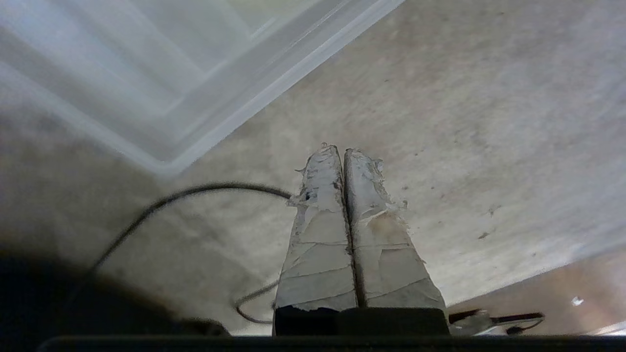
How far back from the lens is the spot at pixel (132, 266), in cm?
43.9 cm or so.
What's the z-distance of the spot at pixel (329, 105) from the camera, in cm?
Approximately 31.4 cm.
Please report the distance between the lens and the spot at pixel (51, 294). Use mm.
It's roughly 383 mm from the lens.
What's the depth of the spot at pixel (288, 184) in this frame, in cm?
38.8 cm, roughly.
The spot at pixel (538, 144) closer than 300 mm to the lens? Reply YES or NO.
NO
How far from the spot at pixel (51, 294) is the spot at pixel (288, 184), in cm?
Somewhere around 31.9 cm.
